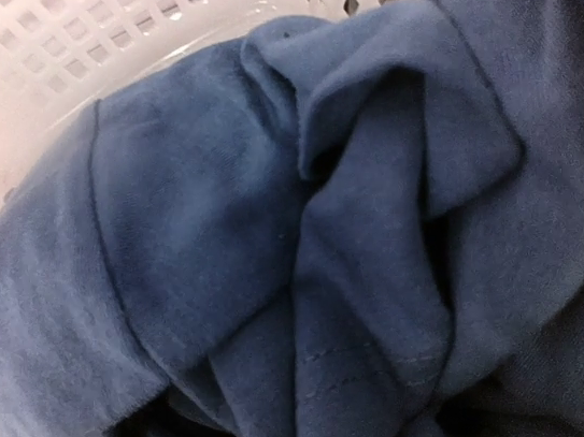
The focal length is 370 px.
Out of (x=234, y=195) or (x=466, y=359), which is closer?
(x=466, y=359)

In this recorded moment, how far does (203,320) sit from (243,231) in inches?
0.95

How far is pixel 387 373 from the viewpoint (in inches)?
2.78

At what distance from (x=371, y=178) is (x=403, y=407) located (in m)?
0.05

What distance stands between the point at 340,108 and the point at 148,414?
9.9cm

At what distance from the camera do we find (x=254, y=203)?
89mm

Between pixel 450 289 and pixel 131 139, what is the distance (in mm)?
92

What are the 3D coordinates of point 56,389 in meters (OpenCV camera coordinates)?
(-0.069, 0.050, 0.083)

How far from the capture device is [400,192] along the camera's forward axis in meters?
0.07

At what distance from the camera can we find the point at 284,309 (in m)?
0.09

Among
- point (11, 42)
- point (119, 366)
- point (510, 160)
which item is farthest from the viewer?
point (11, 42)

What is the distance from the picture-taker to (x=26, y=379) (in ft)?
0.27

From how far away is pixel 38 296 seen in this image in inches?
3.43

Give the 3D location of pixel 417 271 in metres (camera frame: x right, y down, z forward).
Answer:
(0.024, 0.010, 0.068)

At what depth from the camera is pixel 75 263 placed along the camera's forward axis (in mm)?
88

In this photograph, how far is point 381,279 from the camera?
0.07m

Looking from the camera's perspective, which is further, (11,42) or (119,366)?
(11,42)
